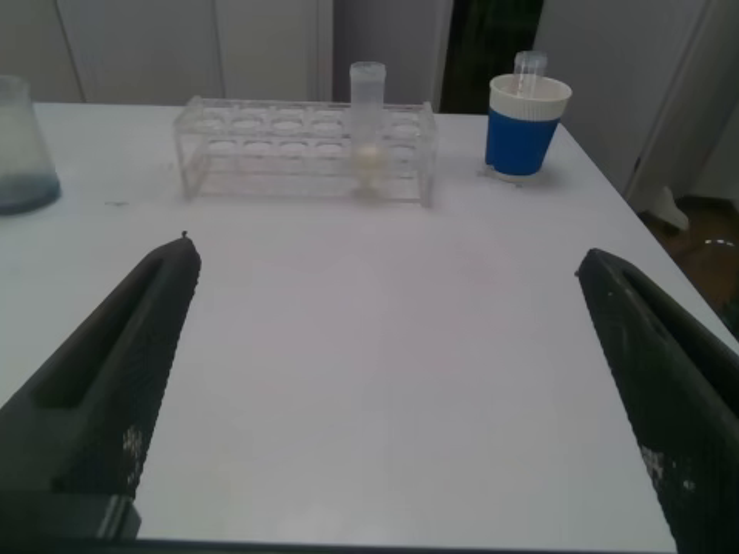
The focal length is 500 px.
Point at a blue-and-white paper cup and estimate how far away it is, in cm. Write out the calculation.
Position in the image: (524, 117)
Endpoints: (488, 124), (554, 130)
Apparent size = √((554 - 488)² + (130 - 124)²) = 66 px
Actual size ≈ 6.4 cm
Distance = focal length × actual size / apparent size = 500 × 6.4 / 66 = 48.5 cm
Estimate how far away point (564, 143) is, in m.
0.598
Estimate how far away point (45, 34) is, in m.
1.279
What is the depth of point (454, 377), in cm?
32.2
